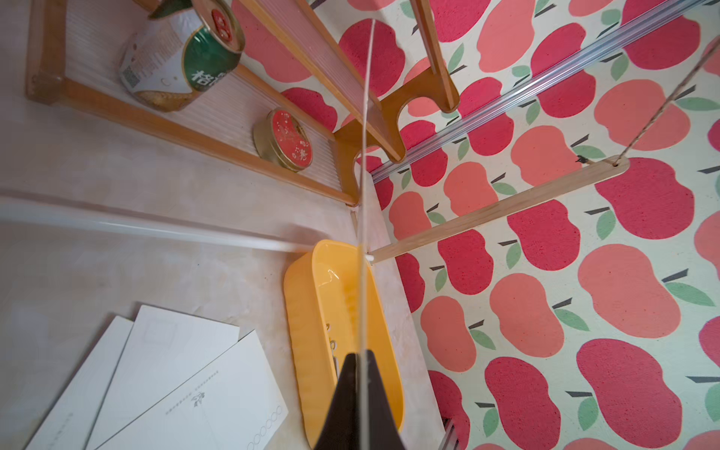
Which is at a greater distance from the camera, the surface at (120, 111) or the surface at (420, 392)? Answer: surface at (420, 392)
Between the surface at (506, 436) and the surface at (607, 53), what's the distance? Answer in millimetres. Just the number. Answer: 946
Is the surface at (289, 42) or the surface at (607, 53) the nearer one? Answer: surface at (289, 42)
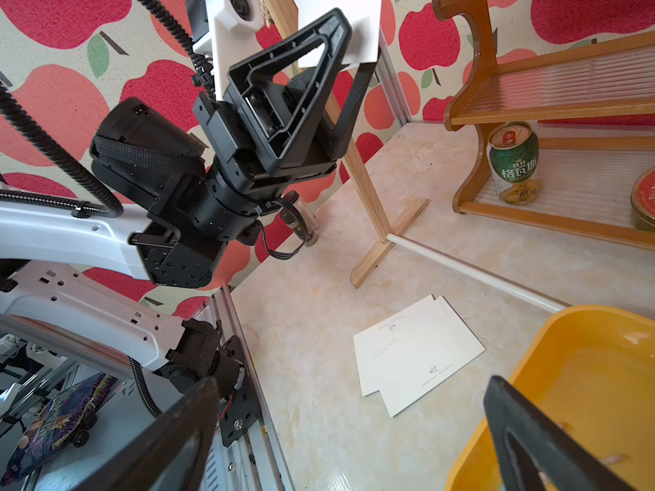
Which is at a greater distance from the camera, the surface at (222, 112) or the surface at (372, 22)? Answer: surface at (222, 112)
Between the surface at (500, 296) and the surface at (410, 192), what's the distance? Answer in millimetres. Just the number. Answer: 312
Is the surface at (644, 423) or the surface at (500, 296) the nearer one? Answer: surface at (644, 423)
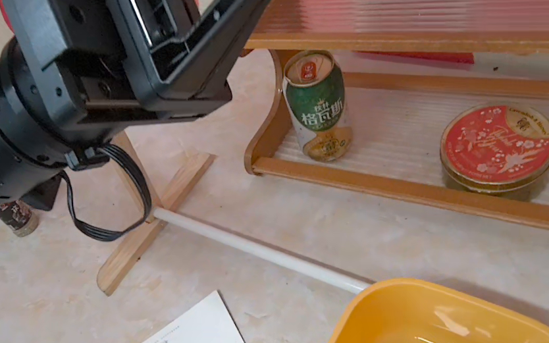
Which is at a greater distance from the camera, the surface at (445, 245) or the surface at (52, 162)? Answer: surface at (445, 245)
Between the surface at (264, 145) and the surface at (74, 324), what's the distance? Answer in millimetres. Just the number. Answer: 311
Is the surface at (74, 324) or the surface at (264, 145) the nearer one? Answer: surface at (74, 324)
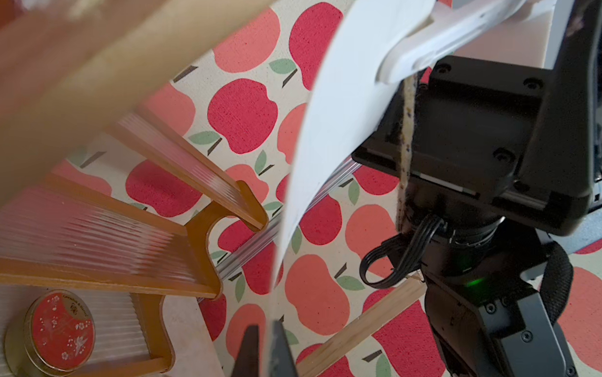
Which is at a greater distance from the camera, the surface at (273, 170) or the surface at (252, 270)? Answer: surface at (252, 270)
Between the surface at (434, 298) and the surface at (250, 346), what's the distance? Answer in millimetres. Just the number. Answer: 198
Is the surface at (250, 346) or the surface at (434, 298) the nearer one? Answer: surface at (250, 346)
